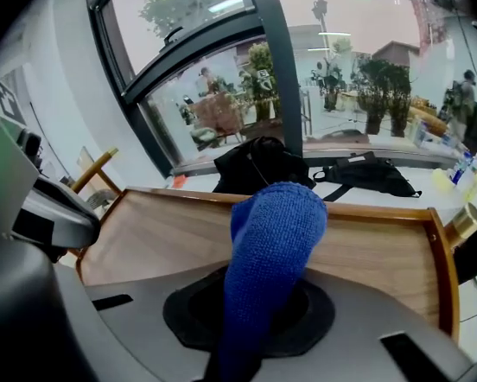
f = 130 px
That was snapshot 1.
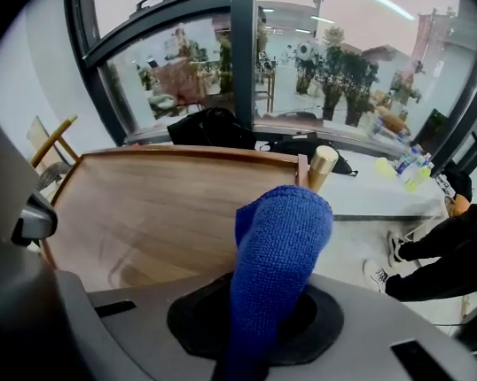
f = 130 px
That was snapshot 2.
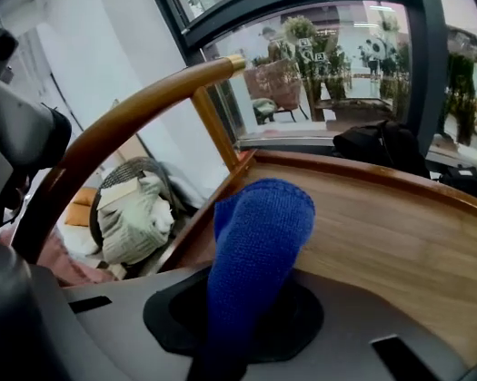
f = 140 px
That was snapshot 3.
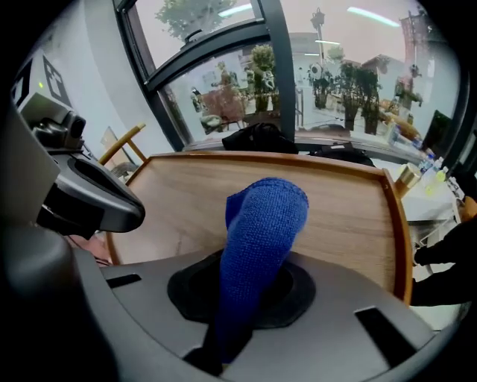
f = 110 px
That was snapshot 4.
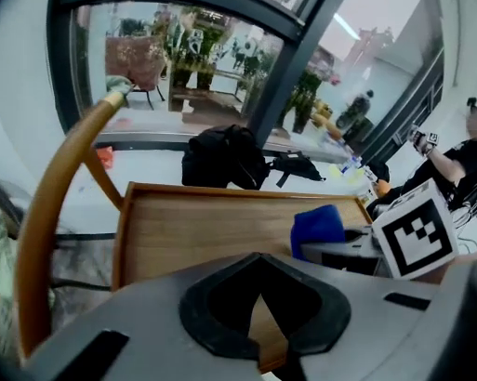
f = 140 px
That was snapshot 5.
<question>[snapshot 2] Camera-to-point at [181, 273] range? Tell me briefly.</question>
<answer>Estimated at 11.2 centimeters.</answer>
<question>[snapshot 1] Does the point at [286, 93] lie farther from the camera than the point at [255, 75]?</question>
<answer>No</answer>
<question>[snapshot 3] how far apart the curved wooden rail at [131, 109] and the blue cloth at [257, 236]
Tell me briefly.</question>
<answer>Estimated: 11.9 centimeters.</answer>
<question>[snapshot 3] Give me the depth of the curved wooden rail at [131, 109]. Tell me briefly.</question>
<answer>7.6 centimeters from the camera.</answer>
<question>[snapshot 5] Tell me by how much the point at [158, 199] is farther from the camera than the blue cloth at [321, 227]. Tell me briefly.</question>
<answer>It's 4.2 centimeters farther away.</answer>
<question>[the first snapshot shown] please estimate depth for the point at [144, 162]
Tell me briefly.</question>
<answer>79.5 centimeters or so.</answer>
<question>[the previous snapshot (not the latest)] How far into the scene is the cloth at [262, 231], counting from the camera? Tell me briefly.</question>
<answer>5.5 centimeters.</answer>
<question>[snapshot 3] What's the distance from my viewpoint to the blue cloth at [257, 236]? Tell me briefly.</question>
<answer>Maybe 6.0 centimeters.</answer>
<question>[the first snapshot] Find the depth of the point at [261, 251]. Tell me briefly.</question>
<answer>The depth is 6.0 centimeters.</answer>
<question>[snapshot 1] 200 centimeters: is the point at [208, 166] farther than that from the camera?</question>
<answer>No</answer>
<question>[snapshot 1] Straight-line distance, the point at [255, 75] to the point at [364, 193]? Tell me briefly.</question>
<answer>Around 68.2 centimeters, point to point.</answer>
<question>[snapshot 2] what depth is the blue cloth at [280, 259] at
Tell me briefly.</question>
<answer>About 4.8 centimeters.</answer>
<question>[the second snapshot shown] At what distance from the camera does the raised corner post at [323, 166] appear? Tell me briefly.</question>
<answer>It's about 11.9 centimeters away.</answer>
